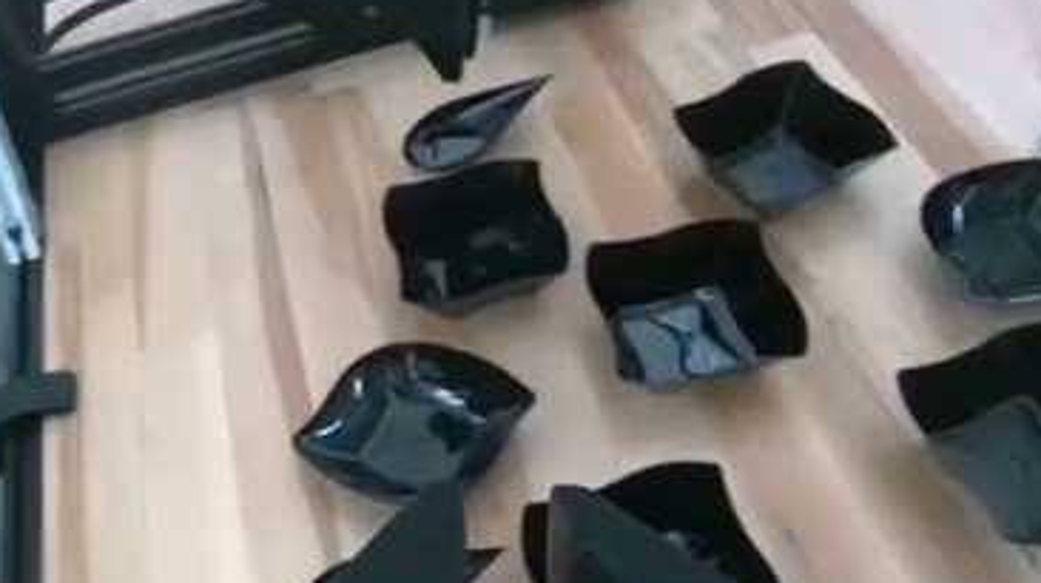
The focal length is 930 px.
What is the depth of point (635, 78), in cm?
57.3
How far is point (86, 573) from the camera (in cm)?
44.4
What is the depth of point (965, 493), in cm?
38.7
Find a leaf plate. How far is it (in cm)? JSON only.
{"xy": [416, 416], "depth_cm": 44.1}
